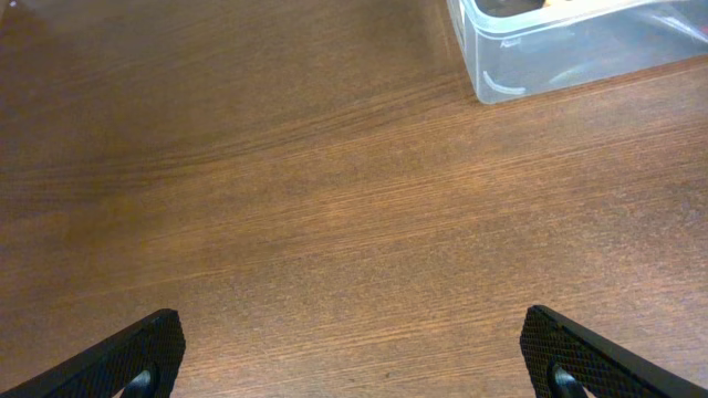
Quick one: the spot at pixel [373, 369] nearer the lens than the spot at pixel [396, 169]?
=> yes
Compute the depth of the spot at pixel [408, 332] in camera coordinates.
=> about 0.250 m
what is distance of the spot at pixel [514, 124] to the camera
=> about 0.281 m
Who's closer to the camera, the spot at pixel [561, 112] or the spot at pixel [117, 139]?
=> the spot at pixel [561, 112]
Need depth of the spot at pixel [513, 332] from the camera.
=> about 0.234 m
